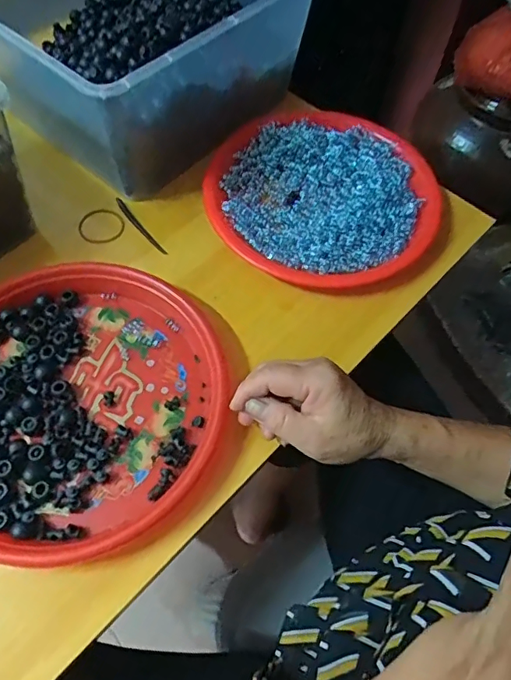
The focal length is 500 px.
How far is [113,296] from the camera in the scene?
450mm

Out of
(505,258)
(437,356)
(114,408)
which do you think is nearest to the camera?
(114,408)

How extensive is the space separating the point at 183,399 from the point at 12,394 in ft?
0.437

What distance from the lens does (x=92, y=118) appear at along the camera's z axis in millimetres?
424

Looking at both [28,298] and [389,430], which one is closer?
[389,430]

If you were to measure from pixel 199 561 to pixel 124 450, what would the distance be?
0.520 m

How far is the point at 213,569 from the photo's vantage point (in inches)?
32.43

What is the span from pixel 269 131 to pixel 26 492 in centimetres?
41.1

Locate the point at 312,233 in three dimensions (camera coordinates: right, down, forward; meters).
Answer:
(0.054, -0.101, 0.477)

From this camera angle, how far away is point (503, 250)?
3.882 ft

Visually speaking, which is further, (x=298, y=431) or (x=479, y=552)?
(x=298, y=431)

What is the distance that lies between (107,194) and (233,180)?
13.1cm

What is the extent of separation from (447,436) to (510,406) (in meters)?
0.672

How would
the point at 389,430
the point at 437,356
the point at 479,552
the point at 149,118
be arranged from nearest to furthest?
the point at 479,552
the point at 389,430
the point at 149,118
the point at 437,356

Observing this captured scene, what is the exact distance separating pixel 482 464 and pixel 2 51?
0.520 metres

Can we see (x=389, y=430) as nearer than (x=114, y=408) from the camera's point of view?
Yes

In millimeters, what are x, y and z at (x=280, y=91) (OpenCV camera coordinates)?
(28, -284, 575)

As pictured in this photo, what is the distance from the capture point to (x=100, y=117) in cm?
41.7

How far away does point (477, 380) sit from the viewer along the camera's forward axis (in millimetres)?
1004

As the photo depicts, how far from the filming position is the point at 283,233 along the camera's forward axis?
0.481 metres

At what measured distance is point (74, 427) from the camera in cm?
38.7

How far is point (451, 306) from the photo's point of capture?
3.349 ft

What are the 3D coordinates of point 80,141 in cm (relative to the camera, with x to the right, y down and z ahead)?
(-16.9, -19.2, 48.7)
